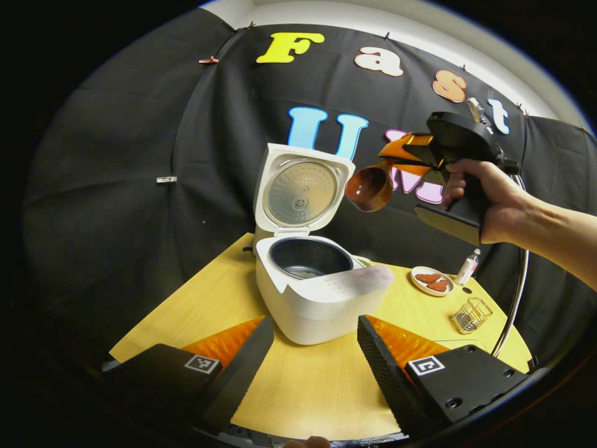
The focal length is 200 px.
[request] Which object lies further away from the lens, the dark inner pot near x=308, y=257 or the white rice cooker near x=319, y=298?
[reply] dark inner pot
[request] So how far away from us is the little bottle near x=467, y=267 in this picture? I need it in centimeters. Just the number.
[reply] 60.6
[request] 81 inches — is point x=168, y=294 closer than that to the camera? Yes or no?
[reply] yes
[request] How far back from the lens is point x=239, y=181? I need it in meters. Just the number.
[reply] 0.852
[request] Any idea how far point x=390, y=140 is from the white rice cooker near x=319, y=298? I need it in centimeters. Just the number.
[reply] 76.4
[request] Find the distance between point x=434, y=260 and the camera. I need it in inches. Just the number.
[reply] 32.6
